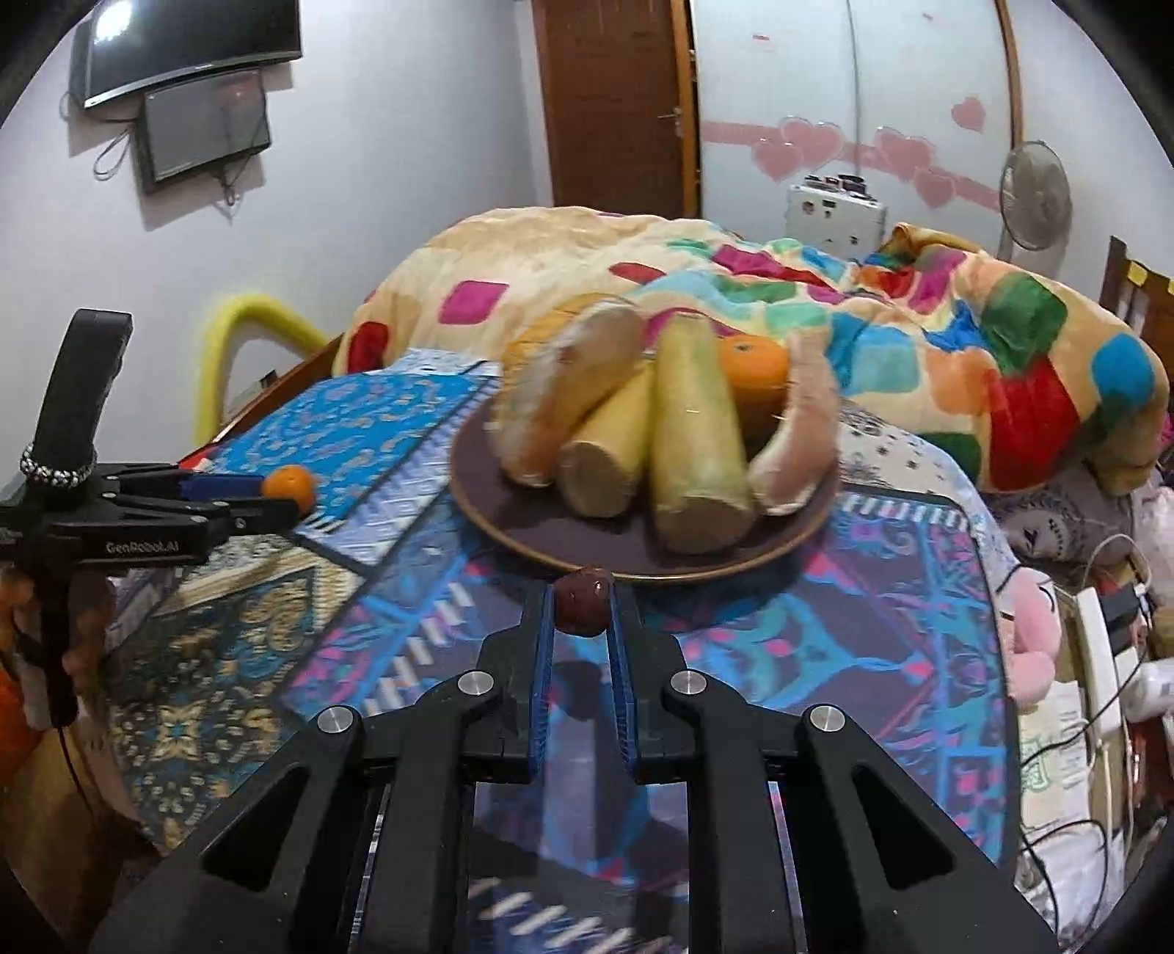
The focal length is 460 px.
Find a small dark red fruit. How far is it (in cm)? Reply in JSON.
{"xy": [582, 591], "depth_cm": 11.7}
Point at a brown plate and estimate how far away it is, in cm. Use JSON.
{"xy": [514, 540], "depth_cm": 16.5}
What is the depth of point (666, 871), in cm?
9.0
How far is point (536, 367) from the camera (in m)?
0.161
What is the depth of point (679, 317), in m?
0.201
